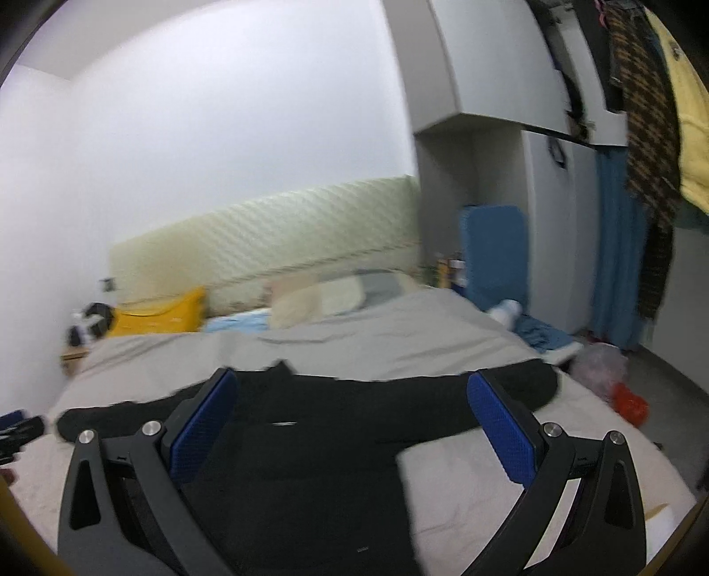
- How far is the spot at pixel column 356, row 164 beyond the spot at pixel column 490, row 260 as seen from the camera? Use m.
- It's 0.278 m deeper.
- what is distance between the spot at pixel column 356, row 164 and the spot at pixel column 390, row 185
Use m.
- Estimated: 0.208 m.
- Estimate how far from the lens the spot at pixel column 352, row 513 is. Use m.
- Depth: 0.298 m.
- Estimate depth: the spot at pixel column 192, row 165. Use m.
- Somewhere near 1.114 m.
